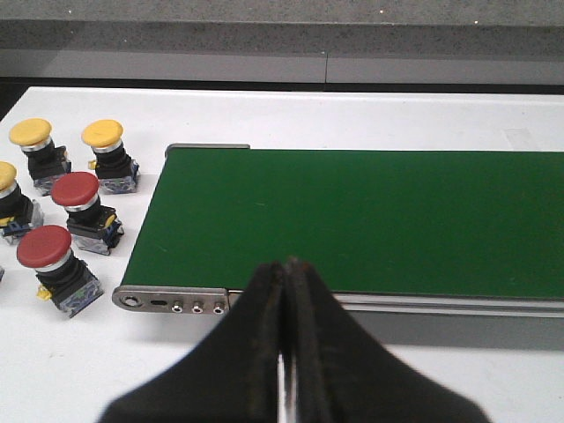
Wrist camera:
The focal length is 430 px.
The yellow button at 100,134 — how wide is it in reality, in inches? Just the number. 1.4
